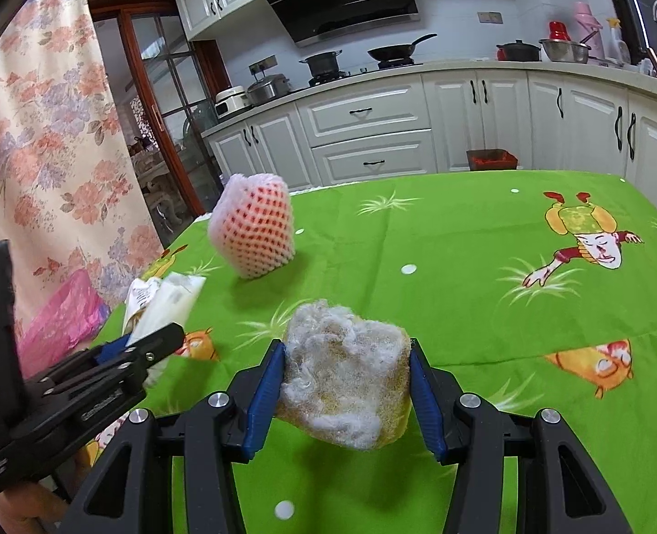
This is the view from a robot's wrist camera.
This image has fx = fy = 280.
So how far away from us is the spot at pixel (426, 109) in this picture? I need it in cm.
127.1 cm
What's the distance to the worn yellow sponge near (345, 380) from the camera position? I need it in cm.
10.1 cm
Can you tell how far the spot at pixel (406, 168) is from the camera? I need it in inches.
60.3 in
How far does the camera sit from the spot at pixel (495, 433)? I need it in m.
0.054 m
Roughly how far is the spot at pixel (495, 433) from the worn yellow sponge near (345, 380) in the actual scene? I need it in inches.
2.3 in
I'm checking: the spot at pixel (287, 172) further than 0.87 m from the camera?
Yes
